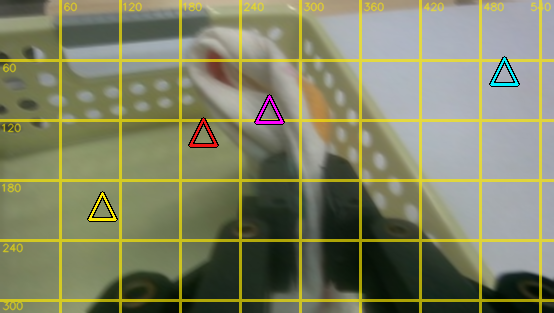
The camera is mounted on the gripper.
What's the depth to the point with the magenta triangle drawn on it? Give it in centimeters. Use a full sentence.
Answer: The point with the magenta triangle drawn on it appears at a camera distance of 11.1 centimeters.
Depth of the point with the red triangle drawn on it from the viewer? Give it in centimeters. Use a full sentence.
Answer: The point with the red triangle drawn on it lies at roughly 23.4 centimeters from the camera.
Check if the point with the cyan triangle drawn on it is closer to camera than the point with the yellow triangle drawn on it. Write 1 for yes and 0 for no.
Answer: 0
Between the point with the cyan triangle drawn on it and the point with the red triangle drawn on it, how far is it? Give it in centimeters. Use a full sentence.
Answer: A string stretched from the point with the red triangle drawn on it to the point with the cyan triangle drawn on it would measure 34.6 centimeters.
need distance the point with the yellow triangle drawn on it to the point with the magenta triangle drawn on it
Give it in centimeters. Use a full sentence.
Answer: The vector from the point with the yellow triangle drawn on it to the point with the magenta triangle drawn on it has a length of 14.0 centimeters.
